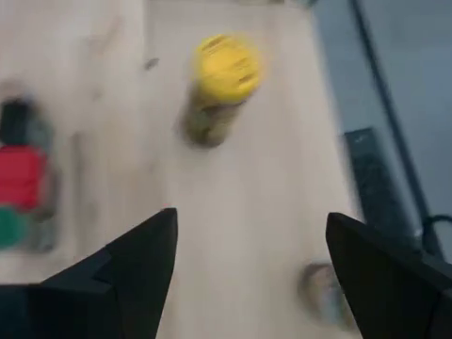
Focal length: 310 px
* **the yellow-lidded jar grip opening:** 4.1 cm
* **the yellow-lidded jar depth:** 20.5 cm
